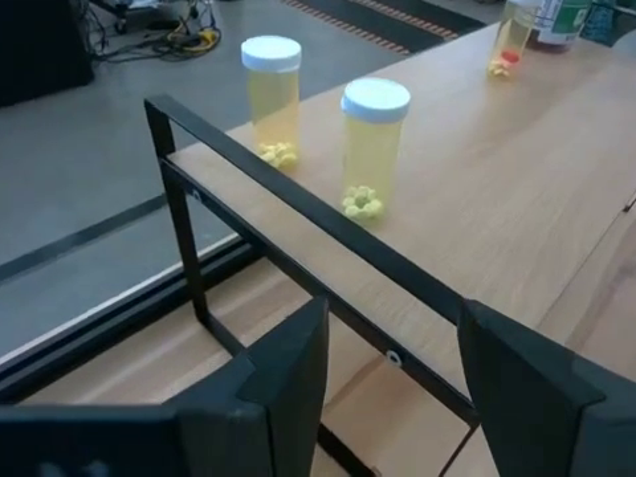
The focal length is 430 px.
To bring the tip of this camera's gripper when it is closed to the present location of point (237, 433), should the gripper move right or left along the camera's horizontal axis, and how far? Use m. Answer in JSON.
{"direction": "left", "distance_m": 0.029}

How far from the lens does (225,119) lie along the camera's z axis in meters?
2.144

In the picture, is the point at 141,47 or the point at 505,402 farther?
the point at 141,47

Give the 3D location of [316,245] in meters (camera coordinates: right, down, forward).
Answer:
(0.000, 0.003, 0.190)

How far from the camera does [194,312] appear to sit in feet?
1.114

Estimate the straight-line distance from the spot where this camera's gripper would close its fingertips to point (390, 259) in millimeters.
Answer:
37

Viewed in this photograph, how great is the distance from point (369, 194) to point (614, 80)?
0.926 ft

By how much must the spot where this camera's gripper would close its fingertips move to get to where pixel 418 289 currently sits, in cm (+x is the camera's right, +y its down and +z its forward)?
(1.2, -0.4, 2.5)

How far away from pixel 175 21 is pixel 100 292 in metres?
2.171

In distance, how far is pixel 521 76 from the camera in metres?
0.328

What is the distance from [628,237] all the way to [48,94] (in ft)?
8.328

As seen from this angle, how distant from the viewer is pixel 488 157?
247mm

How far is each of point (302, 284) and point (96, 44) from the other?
2.919m

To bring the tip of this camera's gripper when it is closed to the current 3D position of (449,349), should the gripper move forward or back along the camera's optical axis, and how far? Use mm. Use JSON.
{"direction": "forward", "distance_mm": 47}

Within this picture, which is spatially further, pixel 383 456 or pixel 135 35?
pixel 135 35

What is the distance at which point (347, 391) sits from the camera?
29.3 cm

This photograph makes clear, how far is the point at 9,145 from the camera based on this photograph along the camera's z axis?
192.0cm

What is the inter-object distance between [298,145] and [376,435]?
188 millimetres

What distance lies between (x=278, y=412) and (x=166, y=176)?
0.205 meters

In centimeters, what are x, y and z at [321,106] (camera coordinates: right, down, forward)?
(0.3, -8.6, 28.3)

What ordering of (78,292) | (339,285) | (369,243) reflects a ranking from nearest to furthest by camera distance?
(369,243), (339,285), (78,292)

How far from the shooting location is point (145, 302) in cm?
32.7

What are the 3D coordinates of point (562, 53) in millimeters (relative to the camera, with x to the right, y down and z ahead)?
(218, -165, 364)

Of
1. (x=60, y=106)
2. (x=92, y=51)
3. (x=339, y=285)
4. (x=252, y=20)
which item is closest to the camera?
(x=339, y=285)

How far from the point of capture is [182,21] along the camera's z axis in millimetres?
2832

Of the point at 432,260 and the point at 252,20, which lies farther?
the point at 252,20

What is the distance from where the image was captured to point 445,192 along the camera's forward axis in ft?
0.729
